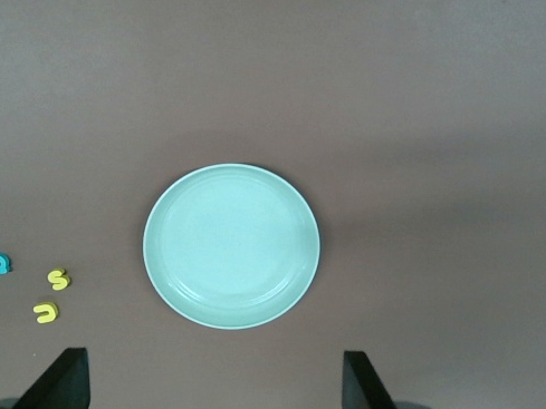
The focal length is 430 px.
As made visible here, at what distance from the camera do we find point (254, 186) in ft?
1.59

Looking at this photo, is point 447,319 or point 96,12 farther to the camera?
point 447,319

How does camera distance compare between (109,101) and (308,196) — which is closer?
(109,101)

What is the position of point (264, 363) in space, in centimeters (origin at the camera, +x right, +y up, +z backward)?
(-1.2, -20.5, -55.4)

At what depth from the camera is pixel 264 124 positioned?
474mm

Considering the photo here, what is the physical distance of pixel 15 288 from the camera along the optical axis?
503mm

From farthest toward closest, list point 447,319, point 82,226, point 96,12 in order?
point 447,319 → point 82,226 → point 96,12

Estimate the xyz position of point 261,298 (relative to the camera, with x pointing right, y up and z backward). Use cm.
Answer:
(-1.4, -11.3, -52.1)

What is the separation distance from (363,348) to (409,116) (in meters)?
0.29

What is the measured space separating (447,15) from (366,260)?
11.11 inches

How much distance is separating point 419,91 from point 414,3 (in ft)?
0.29

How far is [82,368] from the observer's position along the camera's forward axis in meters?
0.14

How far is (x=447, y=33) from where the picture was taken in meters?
0.46

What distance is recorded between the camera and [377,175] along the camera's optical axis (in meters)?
0.50

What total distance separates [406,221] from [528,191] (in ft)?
0.47

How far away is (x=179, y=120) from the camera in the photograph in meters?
0.47

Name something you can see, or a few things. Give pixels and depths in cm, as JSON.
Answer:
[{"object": "green plate", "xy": [232, 247], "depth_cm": 50.6}]

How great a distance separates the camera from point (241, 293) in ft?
1.71
